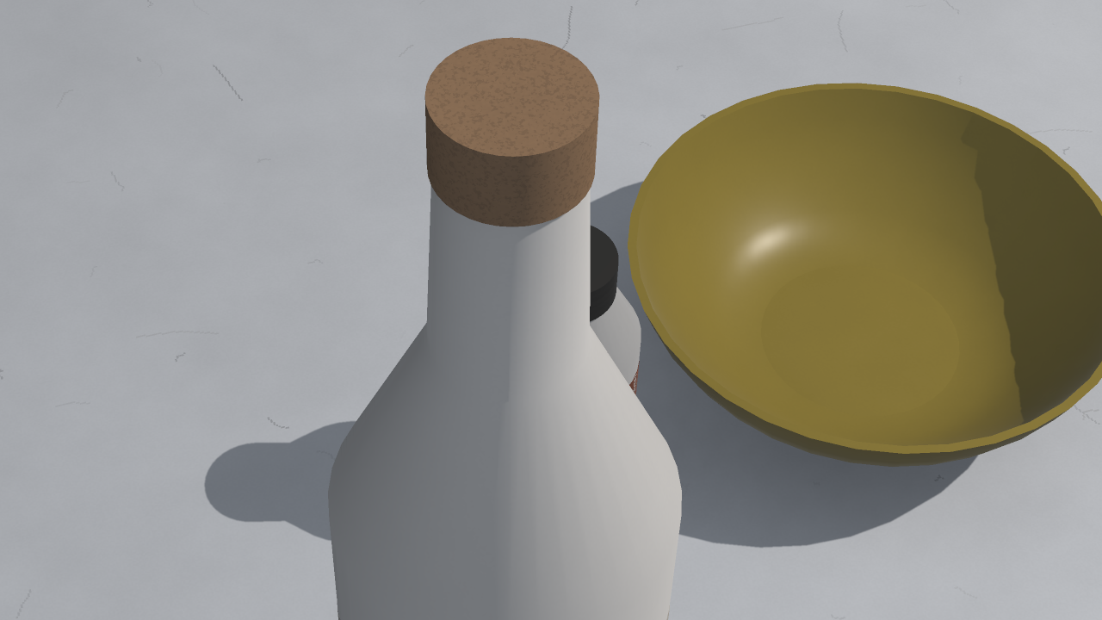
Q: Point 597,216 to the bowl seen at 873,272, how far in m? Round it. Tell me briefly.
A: It comes to 0.10m.
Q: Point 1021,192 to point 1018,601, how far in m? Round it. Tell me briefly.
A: It comes to 0.16m.
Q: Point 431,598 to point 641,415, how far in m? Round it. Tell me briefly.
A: It comes to 0.06m.
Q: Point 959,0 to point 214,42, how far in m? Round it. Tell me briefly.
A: It comes to 0.31m.
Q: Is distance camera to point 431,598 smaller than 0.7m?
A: yep
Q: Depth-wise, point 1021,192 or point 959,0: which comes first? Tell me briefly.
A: Point 1021,192 is in front.
